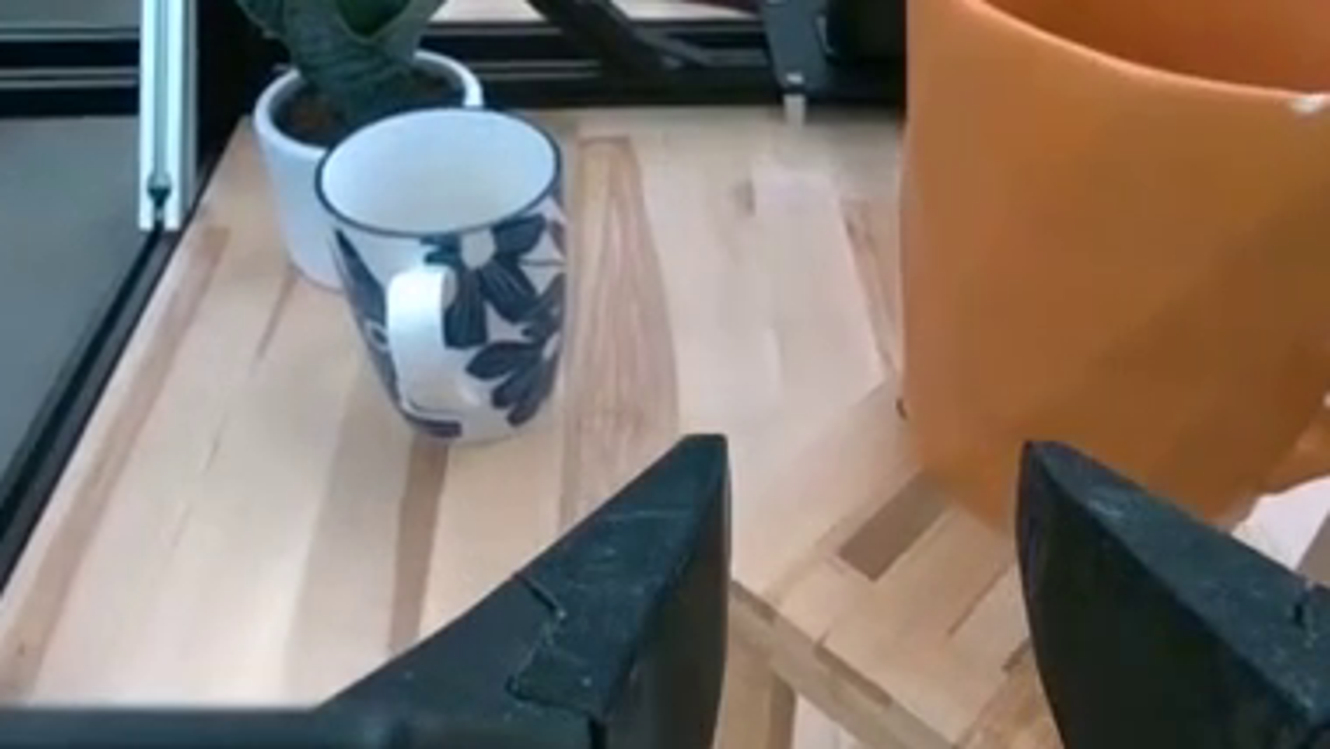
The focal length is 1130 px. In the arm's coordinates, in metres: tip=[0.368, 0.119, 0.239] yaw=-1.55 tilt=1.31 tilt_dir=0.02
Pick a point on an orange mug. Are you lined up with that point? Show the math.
Orange mug: at (1216, 180)
Where the gripper would land if it went straight down: below the picture
Error right in the picture ~ 0.046 m
Error up in the picture ~ 0.050 m
Picture right, in the arm's axes = (cos(yaw), sin(yaw)) = (cos(-1.55), sin(-1.55)) = (0.021, -1.000)
Picture up, in the arm's axes = (-sin(yaw), cos(yaw)) = (1.000, 0.021)
Move = error right * picture right + error up * picture up = 0.046 * (0.021, -1.000) + 0.050 * (1.000, 0.021) = (0.051, -0.045) m
Goal = tip + move = (0.368, 0.119) + (0.051, -0.045) = (0.419, 0.074) m
Length of the move = sqrt(0.051**2 + (-0.045)**2) = 0.068 m
Lined up (within 0.02 m)? 0.068 >= 0.02, so no
